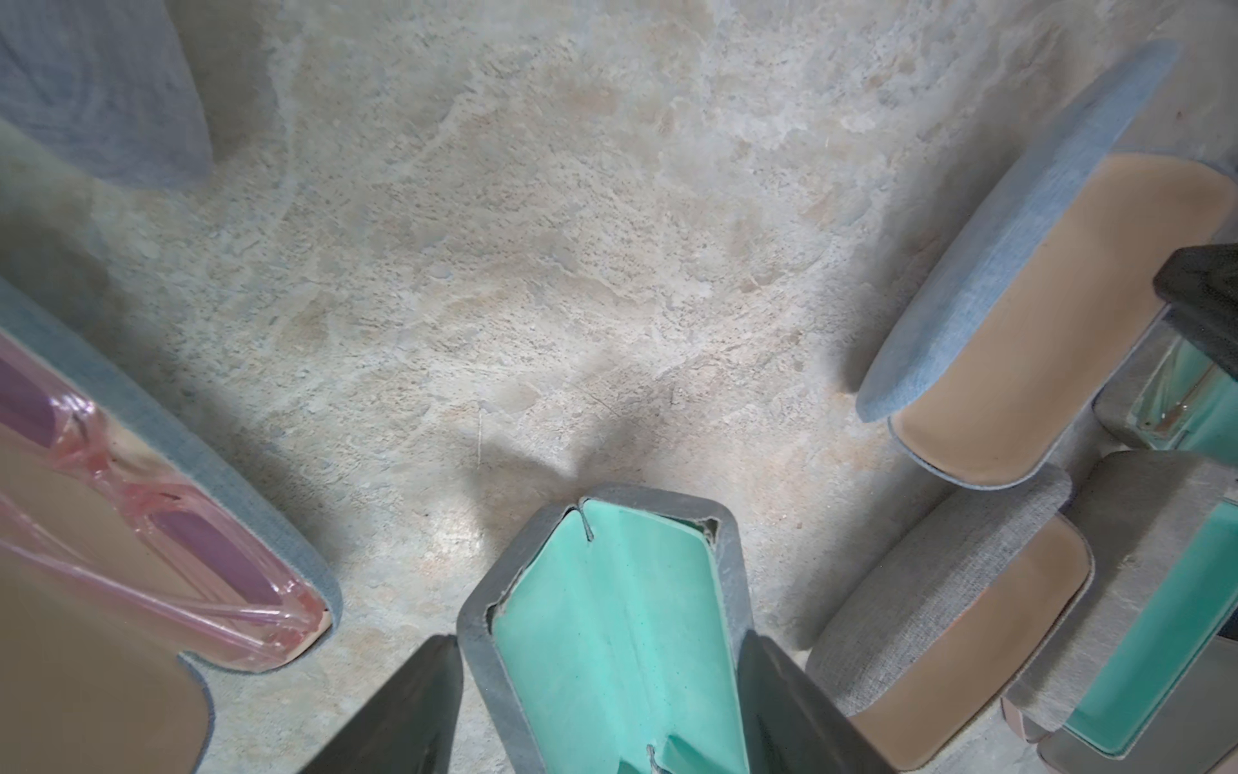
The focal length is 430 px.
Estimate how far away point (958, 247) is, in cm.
17.6
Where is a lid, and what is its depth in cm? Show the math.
Pixel: (1016, 216)
Opposite edges: (982, 203), (1038, 245)
Size in pixels = sqrt((1038 - 982)^2 + (245 - 203)^2) = 70 px
Actual size ≈ 2.5 cm
Distance = focal length * actual size / size in pixels = 430 * 2.5 / 70 = 15.4 cm
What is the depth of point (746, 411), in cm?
20.2
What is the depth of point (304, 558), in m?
0.14
